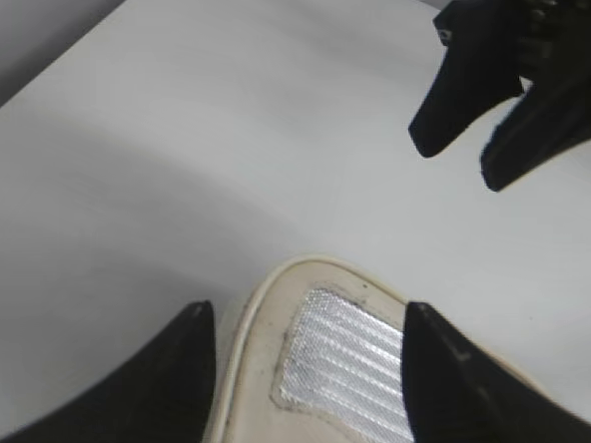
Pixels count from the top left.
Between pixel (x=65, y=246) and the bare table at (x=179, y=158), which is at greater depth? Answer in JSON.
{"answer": "bare table at (x=179, y=158)"}
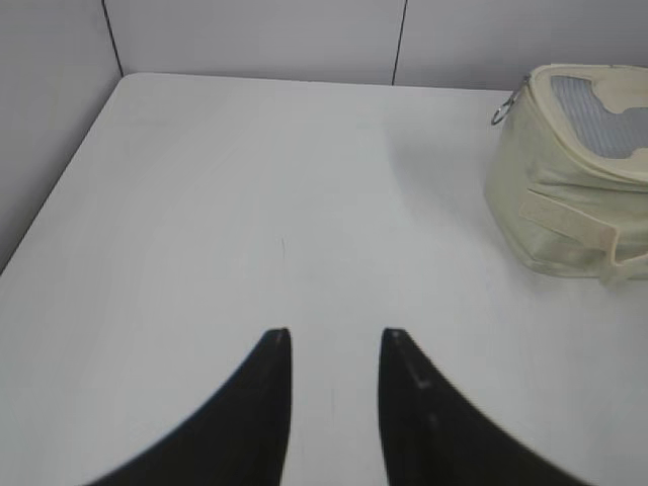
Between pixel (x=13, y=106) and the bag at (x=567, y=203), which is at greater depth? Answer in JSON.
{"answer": "pixel (x=13, y=106)"}
